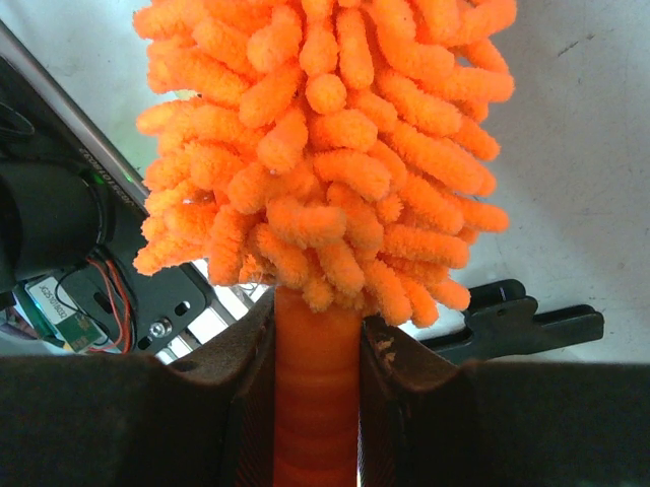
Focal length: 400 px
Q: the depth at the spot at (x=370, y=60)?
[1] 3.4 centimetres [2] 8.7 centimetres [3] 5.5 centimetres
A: [2] 8.7 centimetres
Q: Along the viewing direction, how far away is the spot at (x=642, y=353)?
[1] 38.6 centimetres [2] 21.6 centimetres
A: [2] 21.6 centimetres
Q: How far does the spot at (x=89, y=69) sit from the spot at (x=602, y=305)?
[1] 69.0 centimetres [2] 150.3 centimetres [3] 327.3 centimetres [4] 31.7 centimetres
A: [4] 31.7 centimetres
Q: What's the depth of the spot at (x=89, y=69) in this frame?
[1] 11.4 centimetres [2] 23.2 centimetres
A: [2] 23.2 centimetres
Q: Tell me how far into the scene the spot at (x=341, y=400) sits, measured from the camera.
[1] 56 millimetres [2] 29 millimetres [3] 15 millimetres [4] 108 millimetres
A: [4] 108 millimetres
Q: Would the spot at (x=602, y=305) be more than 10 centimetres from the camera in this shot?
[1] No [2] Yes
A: [2] Yes
